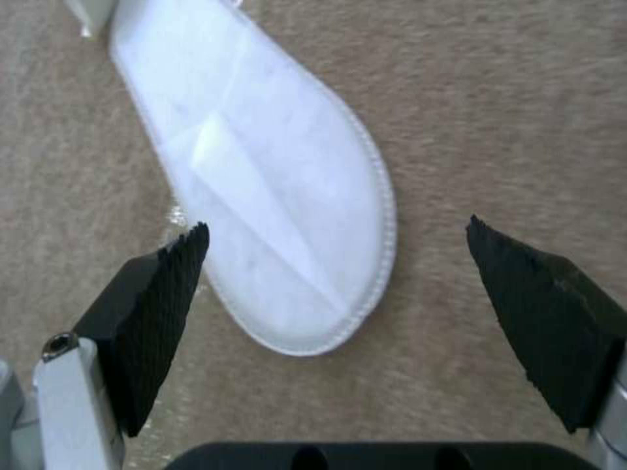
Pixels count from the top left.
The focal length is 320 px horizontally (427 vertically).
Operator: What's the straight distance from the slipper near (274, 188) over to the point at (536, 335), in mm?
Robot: It's about 129 mm.
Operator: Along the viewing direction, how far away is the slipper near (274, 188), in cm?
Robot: Around 17.8 cm.
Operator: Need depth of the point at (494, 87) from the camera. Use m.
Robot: 0.165 m.
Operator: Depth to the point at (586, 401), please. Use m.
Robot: Around 0.072 m.
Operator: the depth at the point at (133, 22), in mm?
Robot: 239 mm or so.
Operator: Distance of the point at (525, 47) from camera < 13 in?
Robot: Yes.
